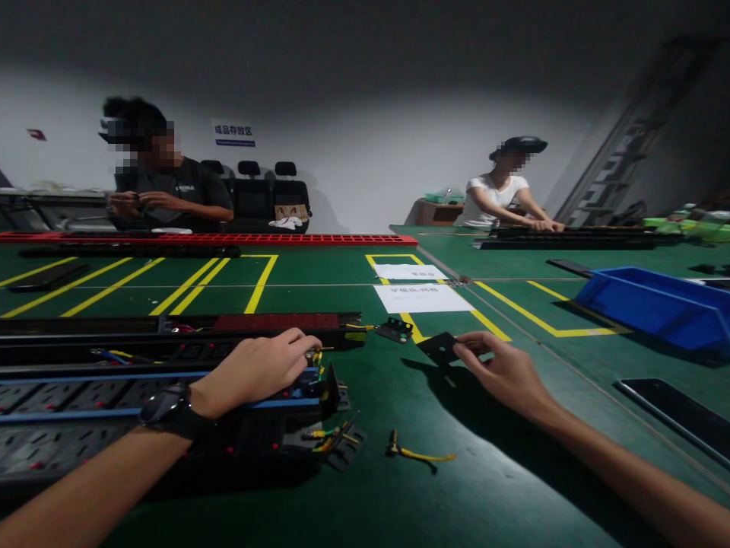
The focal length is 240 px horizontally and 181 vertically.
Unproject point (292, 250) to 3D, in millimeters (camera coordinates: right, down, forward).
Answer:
(-274, -118, 876)

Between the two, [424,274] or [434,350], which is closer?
[434,350]

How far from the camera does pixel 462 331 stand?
1.680ft

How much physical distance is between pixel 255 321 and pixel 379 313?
0.868 feet

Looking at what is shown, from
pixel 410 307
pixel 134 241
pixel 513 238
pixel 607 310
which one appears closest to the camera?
pixel 410 307

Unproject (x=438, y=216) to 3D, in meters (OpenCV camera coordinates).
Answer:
(0.837, -0.880, 2.874)

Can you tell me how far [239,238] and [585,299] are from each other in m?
1.13

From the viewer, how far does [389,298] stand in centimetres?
61.0

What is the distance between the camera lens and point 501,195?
163.1 cm

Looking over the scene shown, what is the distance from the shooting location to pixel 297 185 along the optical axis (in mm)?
2518

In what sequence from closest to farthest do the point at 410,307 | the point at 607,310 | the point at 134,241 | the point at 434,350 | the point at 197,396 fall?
the point at 197,396
the point at 434,350
the point at 410,307
the point at 607,310
the point at 134,241

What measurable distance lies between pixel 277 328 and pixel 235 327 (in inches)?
2.77

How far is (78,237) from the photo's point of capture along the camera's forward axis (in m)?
0.80

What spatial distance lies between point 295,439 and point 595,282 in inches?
30.14

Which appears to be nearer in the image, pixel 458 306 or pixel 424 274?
pixel 458 306

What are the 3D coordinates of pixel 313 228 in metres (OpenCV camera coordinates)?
(-0.628, -0.735, 2.849)

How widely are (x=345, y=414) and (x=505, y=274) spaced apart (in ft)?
2.48

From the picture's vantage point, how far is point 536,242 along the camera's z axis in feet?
3.83

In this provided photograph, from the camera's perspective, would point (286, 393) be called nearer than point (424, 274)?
Yes

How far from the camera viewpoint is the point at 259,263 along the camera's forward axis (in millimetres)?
752

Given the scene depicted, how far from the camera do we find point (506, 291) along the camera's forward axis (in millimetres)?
714

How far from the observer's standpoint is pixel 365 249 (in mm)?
936

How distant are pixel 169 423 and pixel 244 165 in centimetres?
303.1
